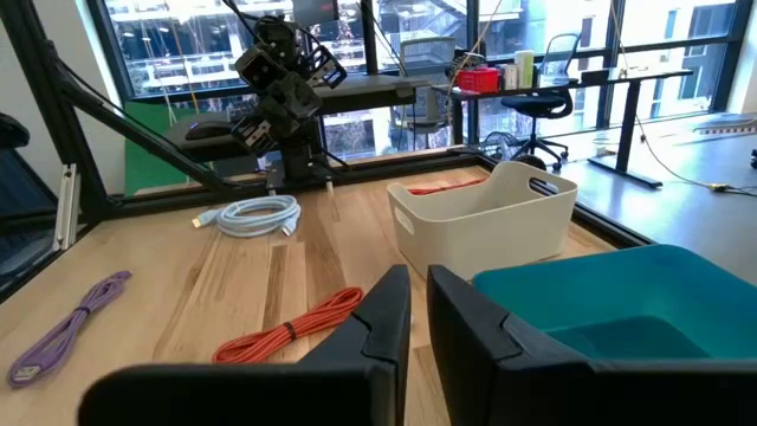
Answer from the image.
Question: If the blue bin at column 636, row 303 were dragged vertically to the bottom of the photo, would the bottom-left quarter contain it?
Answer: no

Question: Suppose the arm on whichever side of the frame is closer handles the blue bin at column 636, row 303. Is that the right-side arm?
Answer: yes

